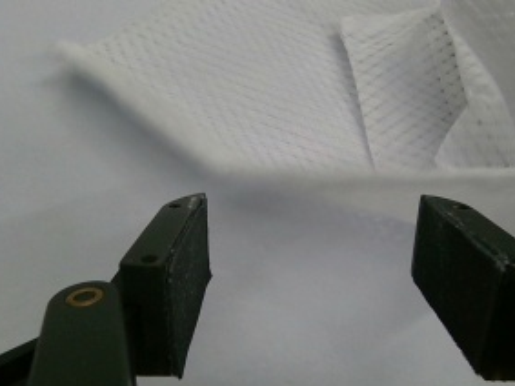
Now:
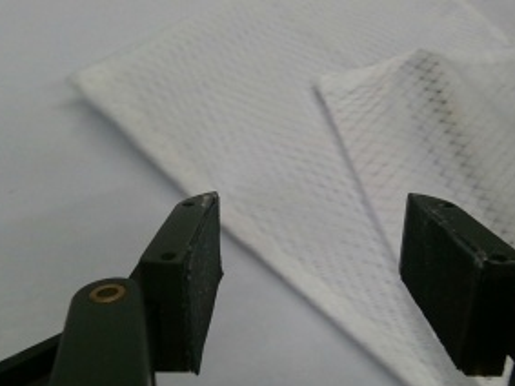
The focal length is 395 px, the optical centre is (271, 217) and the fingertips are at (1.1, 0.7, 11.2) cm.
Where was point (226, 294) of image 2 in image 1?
[213, 295]
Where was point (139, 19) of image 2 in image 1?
out of view
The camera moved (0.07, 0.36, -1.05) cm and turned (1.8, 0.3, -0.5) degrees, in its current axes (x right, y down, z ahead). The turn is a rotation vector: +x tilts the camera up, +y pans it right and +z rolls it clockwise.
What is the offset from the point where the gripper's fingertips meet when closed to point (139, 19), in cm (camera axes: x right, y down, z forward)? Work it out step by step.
Match in image 1: out of view, so can't triangulate
Estimated depth ≈ 20.7 cm
Right of the camera = (x − centre x) × depth ÷ focal length = (139 − 271) × 20.7 ÷ 395 = -6.9 cm
Down from the camera = (y − centre y) × depth ÷ focal length = (19 − 217) × 20.7 ÷ 395 = -10.4 cm
From the fingertips = (right, down, depth) − fingertips = (-6.9, -10.4, 20.7) − (1.1, 0.7, 11.2) = (-8.0, -11.1, 9.5) cm
Between the fingers? no
